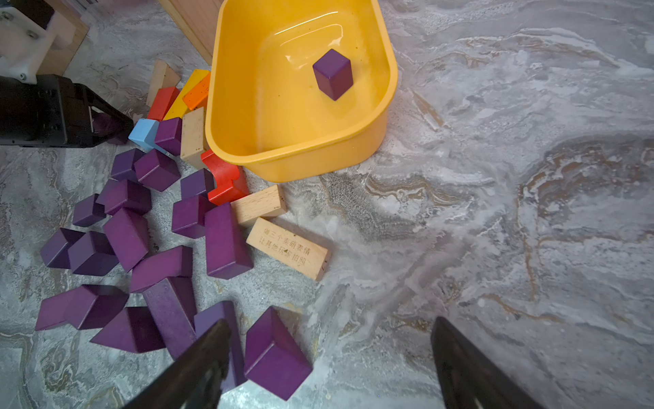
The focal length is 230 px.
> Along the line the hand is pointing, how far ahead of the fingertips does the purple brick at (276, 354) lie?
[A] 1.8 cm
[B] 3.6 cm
[B] 3.6 cm
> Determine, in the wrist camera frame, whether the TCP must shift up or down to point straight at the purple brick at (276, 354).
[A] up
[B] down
[B] down
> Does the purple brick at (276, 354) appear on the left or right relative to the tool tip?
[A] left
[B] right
[A] left
